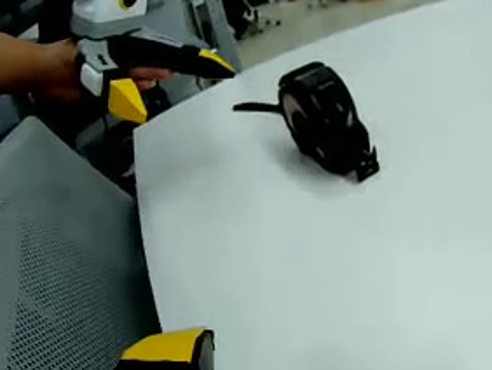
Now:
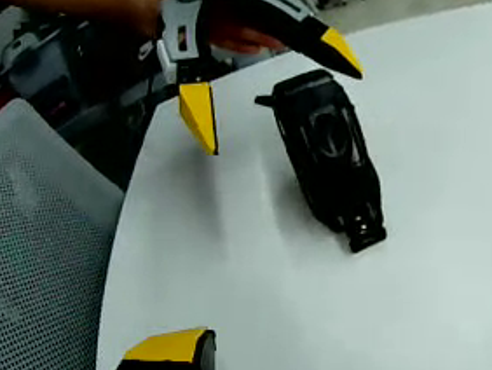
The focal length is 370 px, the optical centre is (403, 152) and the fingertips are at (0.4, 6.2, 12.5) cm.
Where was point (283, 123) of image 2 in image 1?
[296, 98]
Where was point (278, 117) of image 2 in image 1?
[288, 98]
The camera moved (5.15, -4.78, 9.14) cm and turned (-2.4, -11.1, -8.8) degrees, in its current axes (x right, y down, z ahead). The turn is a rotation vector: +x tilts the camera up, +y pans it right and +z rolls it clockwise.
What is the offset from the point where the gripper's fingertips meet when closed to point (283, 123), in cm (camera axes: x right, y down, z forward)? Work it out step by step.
Match in image 1: (296, 98)
Lens distortion: small
Without the rotation = (296, 98) rotated by (2.4, 11.1, 8.8) degrees = (380, 74)
Disparity in x = 380 - 283 = 97 px
Pixels from centre = 380 - 403 = -23 px
Depth = (focal length × move right - pixels from centre × move ahead) / disparity = (370 × 5.15 - (-23) × 9.14) / 97 = (1905.5 - (-210.22)) / 97 = 2115.72 / 97 = 21.8 cm
Right of the camera ≈ -7.4 cm
Down from the camera ≈ -1.8 cm
From the fingertips = (right, down, depth) - fingertips = (-7.4, -1.8, 21.8) - (0.4, 6.2, 12.5) = (-7.8, -8.0, 9.3) cm
Between the fingers? no
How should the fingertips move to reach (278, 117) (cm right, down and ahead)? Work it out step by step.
Match in image 1: (288, 98)
Lens distortion: small
Without the rotation = (288, 98) rotated by (2.4, 11.1, 8.8) degrees = (373, 73)
Disparity in x = 373 - 278 = 95 px
Pixels from centre = 373 - 403 = -30 px
Depth = (focal length × move right - pixels from centre × move ahead) / disparity = (370 × 5.15 - (-30) × 9.14) / 95 = (1905.5 - (-274.2)) / 95 = 2179.7 / 95 = 22.9 cm
Right of the camera ≈ -8.1 cm
Down from the camera ≈ -2.2 cm
From the fingertips = (right, down, depth) - fingertips = (-8.1, -2.2, 22.9) - (0.4, 6.2, 12.5) = (-8.5, -8.4, 10.4) cm
Between the fingers? no
